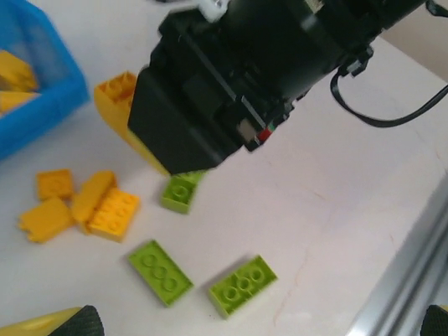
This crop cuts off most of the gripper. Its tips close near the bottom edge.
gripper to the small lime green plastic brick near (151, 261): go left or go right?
Left
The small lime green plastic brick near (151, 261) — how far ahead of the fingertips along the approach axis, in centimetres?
19 cm
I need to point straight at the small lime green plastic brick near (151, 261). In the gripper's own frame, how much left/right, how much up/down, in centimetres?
Left 10 cm / down 12 cm
